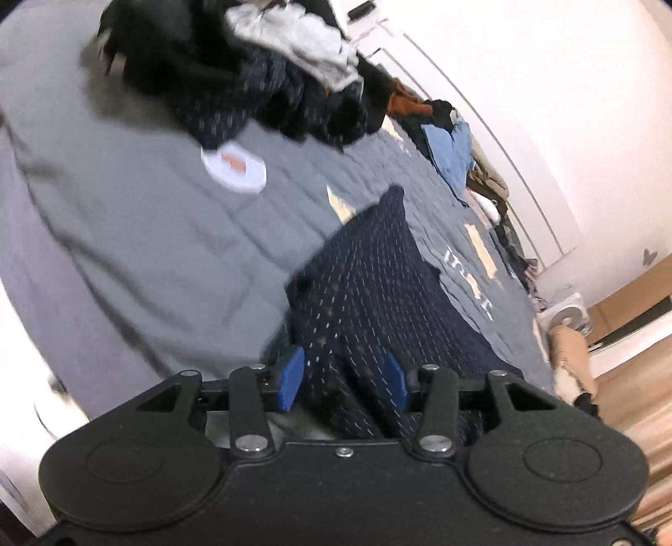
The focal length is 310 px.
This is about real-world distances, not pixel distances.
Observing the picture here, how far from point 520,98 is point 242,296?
1960mm

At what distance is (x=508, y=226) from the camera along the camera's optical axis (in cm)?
170.9

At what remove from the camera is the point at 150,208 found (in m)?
0.174

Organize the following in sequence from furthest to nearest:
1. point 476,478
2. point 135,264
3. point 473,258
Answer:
point 473,258 → point 135,264 → point 476,478

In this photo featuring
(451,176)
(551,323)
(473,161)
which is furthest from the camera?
(551,323)

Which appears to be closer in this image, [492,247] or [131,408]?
[131,408]

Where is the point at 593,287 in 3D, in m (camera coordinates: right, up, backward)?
(1.846, -0.089, -1.784)

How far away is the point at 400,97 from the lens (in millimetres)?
1009

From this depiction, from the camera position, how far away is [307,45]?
0.290m

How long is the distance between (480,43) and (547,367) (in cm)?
176.0

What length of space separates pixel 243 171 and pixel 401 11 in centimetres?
192.4

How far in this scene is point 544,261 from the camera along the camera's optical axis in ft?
5.874

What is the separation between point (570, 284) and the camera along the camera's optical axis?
185.3cm

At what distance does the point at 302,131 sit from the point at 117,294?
0.282 m

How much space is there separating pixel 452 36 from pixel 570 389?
84.37 inches

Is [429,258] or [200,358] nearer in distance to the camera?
[200,358]

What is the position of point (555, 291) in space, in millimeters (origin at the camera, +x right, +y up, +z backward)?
(1542, -115, -1921)

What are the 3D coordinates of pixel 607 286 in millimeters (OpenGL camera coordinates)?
(1973, -80, -1732)

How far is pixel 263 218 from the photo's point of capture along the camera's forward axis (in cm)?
25.3

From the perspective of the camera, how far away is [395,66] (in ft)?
5.001

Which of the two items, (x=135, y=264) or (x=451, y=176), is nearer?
(x=135, y=264)

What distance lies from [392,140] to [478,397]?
81.3 centimetres

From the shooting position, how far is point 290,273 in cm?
25.0
